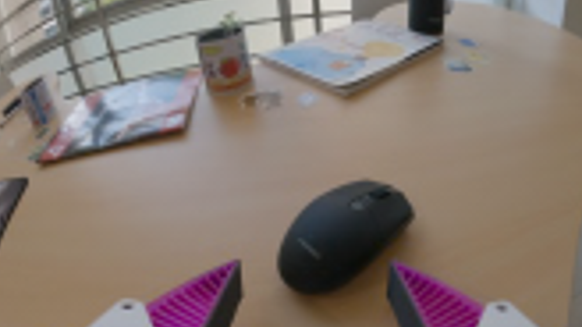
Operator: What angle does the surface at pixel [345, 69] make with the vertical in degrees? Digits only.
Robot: 89
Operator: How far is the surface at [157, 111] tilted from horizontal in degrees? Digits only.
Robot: 1
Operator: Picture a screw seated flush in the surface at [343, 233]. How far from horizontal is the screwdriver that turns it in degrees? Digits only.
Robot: 66
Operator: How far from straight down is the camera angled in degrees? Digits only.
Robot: 49
